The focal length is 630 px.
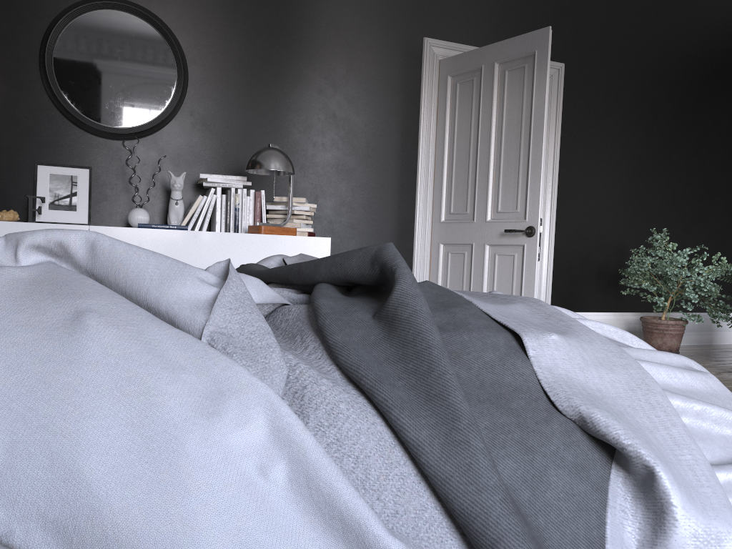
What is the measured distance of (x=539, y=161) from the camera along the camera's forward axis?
4.36 meters

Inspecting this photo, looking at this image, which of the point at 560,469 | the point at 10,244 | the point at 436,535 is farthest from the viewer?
the point at 10,244

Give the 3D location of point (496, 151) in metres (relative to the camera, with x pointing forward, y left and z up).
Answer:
(4.69, -0.96, 1.01)

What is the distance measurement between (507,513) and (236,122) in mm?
4230

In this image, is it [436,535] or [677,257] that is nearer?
[436,535]

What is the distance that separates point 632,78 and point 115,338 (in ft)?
20.2

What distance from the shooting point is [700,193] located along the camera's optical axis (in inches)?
249

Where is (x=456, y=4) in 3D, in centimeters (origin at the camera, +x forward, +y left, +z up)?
(517, -74, 230)

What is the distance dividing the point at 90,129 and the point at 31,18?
76 cm

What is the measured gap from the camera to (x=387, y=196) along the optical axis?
5051 mm

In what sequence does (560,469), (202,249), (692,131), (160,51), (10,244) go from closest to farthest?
(560,469)
(10,244)
(202,249)
(160,51)
(692,131)

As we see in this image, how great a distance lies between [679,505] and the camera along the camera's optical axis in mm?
813

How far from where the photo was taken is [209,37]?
4455 millimetres

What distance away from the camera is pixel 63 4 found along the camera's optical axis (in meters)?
4.10

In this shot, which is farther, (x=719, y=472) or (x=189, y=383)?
(x=719, y=472)

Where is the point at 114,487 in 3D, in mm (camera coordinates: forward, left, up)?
(698, 277, -220)

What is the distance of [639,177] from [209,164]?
13.2 feet

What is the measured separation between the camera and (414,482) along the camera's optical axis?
80 cm

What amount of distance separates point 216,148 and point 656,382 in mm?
4006

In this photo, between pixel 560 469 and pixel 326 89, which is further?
pixel 326 89

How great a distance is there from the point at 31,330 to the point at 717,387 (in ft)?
3.75

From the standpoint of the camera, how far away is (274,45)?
463 cm

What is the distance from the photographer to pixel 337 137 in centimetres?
486
